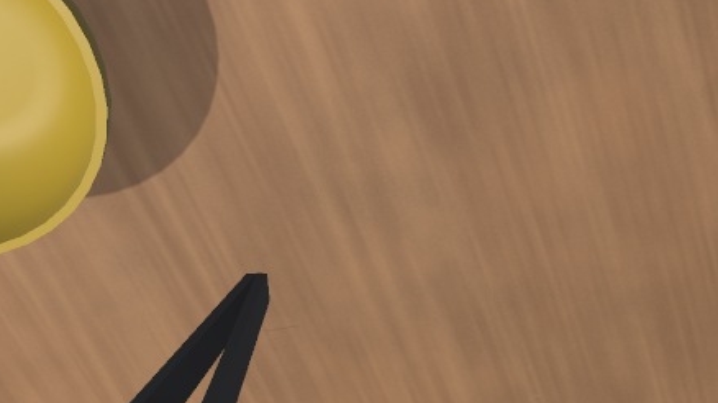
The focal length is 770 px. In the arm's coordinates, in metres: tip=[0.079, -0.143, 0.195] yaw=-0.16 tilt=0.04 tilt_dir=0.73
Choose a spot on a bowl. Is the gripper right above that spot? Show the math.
Bowl: at (7, 94)
Where the gripper would land: (475, 21)
Error right in the picture ≈ -0.149 m
Error up in the picture ≈ -0.026 m
Picture right, in the arm's axes = (cos(yaw), sin(yaw)) = (cos(-0.16), sin(-0.16)) = (0.987, -0.159)
Picture up, in the arm's axes = (-sin(yaw), cos(yaw)) = (0.159, 0.987)
Move = error right * picture right + error up * picture up = -0.149 * (0.987, -0.159) + (-0.026) * (0.159, 0.987) = (-0.151, -0.002) m
New position = tip + move = (0.079, -0.143) + (-0.151, -0.002) = (-0.072, -0.145) m
Distance to move = sqrt((-0.151)^2 + (-0.002)^2) = 0.151 m
Lined up (within 0.02 m)? 0.151 >= 0.02, so no
